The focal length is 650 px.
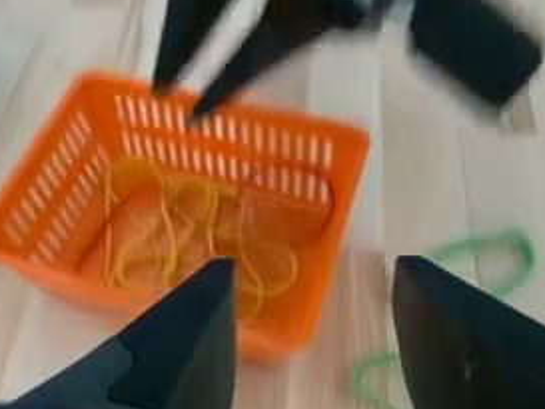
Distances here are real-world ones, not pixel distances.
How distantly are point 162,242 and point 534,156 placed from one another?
0.683 ft

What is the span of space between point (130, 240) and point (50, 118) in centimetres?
7.4

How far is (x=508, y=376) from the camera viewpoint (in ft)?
0.230

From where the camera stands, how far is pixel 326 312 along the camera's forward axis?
31.2cm

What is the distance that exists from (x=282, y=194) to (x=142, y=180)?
0.079m

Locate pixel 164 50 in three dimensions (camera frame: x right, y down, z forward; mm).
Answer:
(-42, -59, 245)

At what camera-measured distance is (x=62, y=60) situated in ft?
1.375

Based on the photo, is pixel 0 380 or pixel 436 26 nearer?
pixel 436 26

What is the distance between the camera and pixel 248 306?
0.312 metres

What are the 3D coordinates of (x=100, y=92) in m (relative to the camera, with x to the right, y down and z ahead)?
(-0.089, -0.058, 0.332)

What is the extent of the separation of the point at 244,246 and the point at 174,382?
26.4cm

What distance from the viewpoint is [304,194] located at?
1.110ft

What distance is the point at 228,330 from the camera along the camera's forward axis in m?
0.090

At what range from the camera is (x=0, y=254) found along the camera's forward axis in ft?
0.882

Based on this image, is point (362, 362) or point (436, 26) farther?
point (362, 362)

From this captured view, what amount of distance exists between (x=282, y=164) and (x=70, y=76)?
0.169 meters

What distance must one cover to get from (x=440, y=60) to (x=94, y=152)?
215 millimetres

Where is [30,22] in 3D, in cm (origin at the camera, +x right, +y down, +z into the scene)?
(-17.0, -12.7, 44.4)

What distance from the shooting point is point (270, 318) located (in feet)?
1.008

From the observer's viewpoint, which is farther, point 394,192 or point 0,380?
point 394,192

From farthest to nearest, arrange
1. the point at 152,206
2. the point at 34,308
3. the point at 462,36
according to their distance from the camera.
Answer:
1. the point at 152,206
2. the point at 34,308
3. the point at 462,36

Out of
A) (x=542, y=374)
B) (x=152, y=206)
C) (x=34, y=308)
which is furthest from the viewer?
(x=152, y=206)

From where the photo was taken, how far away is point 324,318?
31.0 centimetres
